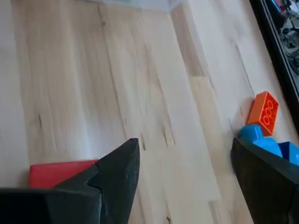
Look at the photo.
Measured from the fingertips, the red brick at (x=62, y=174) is 8 centimeters away.
